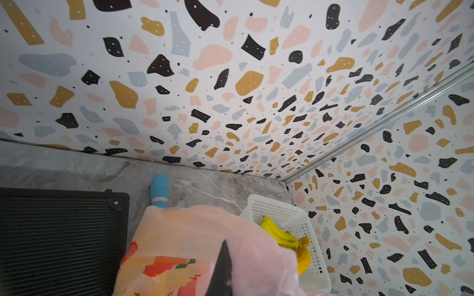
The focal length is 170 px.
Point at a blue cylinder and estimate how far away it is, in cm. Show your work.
Location: (159, 189)
Endpoints: (150, 191), (168, 191)
Span in pixels = 168 - 150 = 18 px
Physical span ~ 4.3 cm
Depth = focal length * physical span / span in pixels = 170 * 4.3 / 18 = 40.6 cm
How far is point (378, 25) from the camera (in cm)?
34.6
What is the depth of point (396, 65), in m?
0.454
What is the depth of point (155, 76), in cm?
29.8
